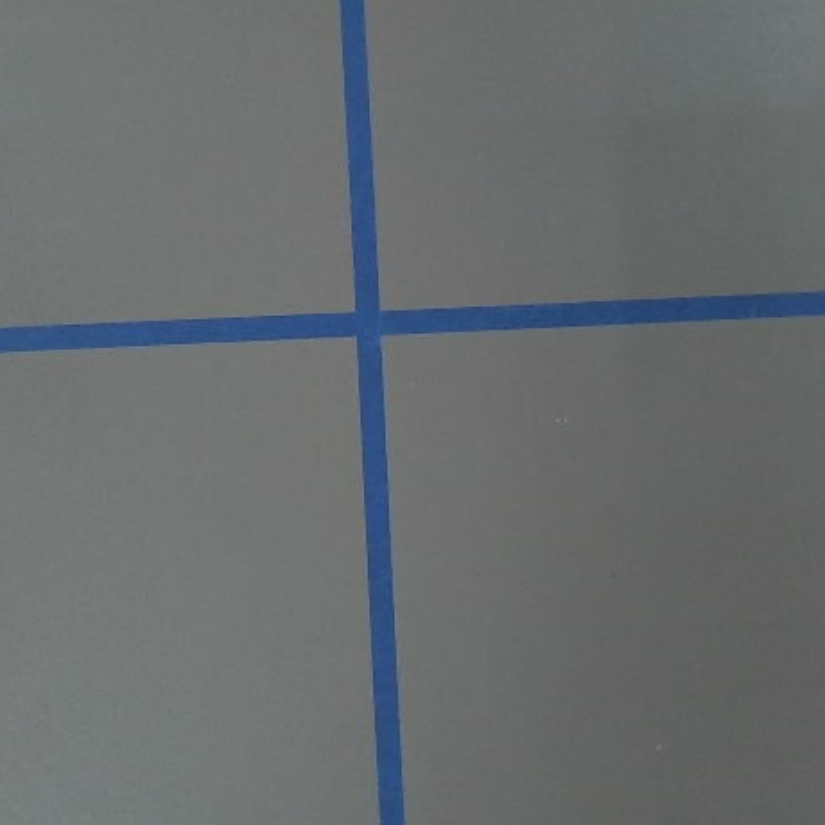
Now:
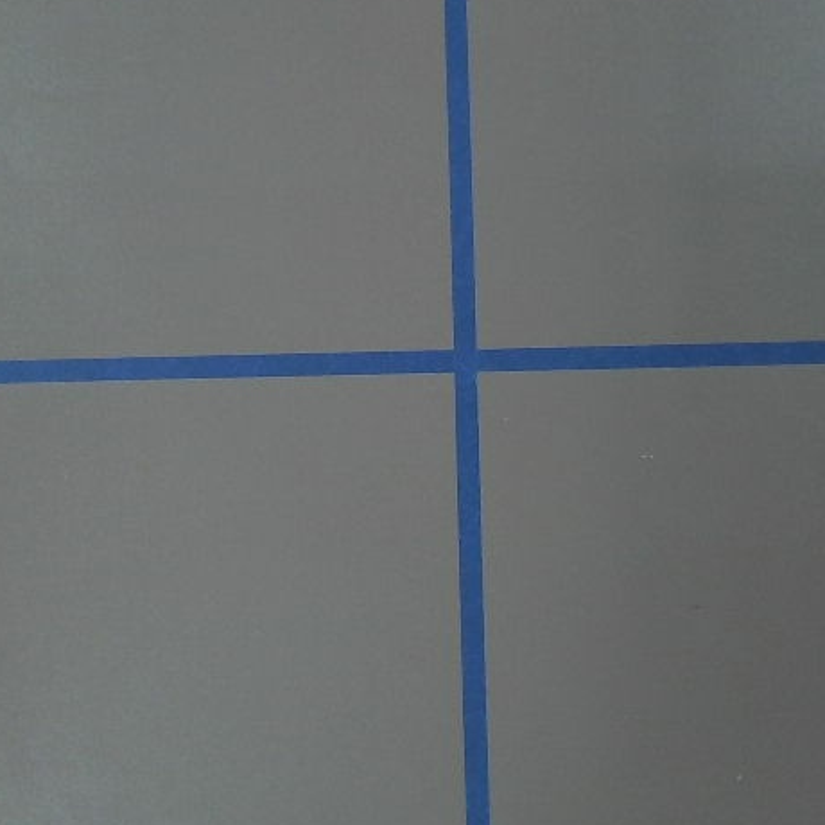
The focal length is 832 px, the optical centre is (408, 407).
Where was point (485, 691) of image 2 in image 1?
[396, 671]
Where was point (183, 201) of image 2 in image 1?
[54, 154]
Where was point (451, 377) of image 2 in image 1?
[352, 342]
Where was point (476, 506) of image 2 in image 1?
[382, 478]
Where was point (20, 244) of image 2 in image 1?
out of view
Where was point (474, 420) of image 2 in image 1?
[378, 387]
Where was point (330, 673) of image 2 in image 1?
[232, 659]
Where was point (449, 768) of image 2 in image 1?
[360, 752]
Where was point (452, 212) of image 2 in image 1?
[350, 163]
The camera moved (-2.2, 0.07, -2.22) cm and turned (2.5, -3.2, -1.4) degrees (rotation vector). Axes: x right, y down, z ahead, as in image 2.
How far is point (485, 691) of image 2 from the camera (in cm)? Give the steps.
In image 1: (396, 671)
Lens distortion: small
With the camera's turn undone = (396, 671) rotated by (-2.5, 3.2, 1.4) degrees = (436, 712)
Shift in x = 436 - 485 = -49 px
Pixels from centre = 436 - 408 = 28 px
Depth = (focal length * move right - pixels from centre * move ahead) / shift = (832 * (-2.2) - 28 * (-2.22)) / (-49) = (-1830.4 - (-62.16)) / (-49) = -1768.24 / (-49) = 36.1 cm
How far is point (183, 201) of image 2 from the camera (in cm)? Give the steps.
In image 1: (54, 154)
Lens distortion: small
With the camera's turn undone = (54, 154) rotated by (-2.5, 3.2, 1.4) degrees = (117, 190)
Shift in x = 117 - 183 = -66 px
Pixels from centre = 117 - 408 = -291 px
Depth = (focal length * move right - pixels from centre * move ahead) / shift = (832 * (-2.2) - (-291) * (-2.22)) / (-66) = (-1830.4 - 646.02) / (-66) = -2476.42 / (-66) = 37.5 cm
